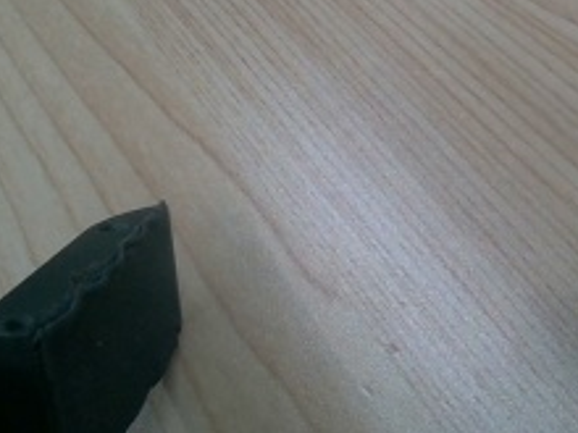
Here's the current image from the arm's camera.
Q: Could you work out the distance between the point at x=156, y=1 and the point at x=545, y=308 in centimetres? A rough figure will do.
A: 11 cm
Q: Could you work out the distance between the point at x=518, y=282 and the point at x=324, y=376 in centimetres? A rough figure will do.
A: 4 cm
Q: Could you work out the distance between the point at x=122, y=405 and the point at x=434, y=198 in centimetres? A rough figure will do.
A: 6 cm
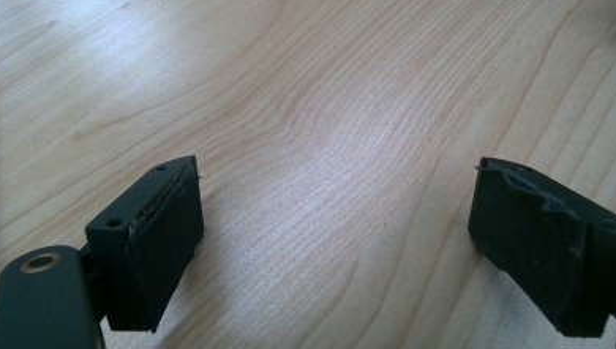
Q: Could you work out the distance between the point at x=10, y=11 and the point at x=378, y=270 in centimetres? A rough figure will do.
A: 18 cm
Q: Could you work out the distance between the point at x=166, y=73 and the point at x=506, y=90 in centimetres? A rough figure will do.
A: 12 cm
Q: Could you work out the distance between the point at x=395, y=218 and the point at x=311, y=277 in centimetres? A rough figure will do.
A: 3 cm
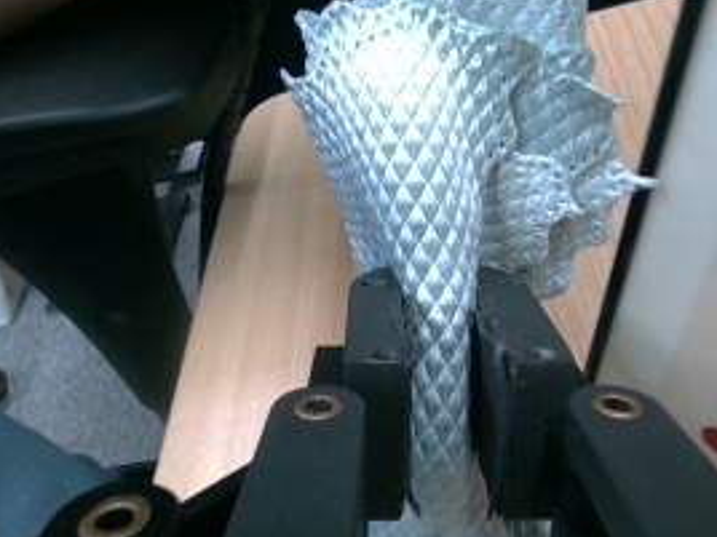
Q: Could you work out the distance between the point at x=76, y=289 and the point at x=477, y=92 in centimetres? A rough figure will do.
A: 27 cm
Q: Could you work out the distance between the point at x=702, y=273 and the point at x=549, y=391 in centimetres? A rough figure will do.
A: 3 cm
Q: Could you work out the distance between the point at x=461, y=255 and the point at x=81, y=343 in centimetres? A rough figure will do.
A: 130 cm
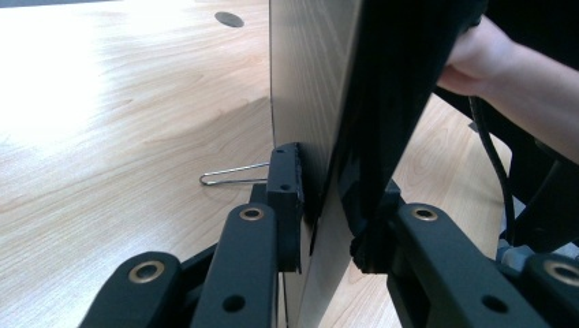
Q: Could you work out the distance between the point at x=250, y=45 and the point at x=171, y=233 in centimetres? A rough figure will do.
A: 33 cm
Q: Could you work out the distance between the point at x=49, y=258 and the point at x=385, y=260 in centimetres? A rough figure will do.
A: 22 cm
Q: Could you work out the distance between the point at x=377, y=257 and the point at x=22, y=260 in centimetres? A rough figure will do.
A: 23 cm
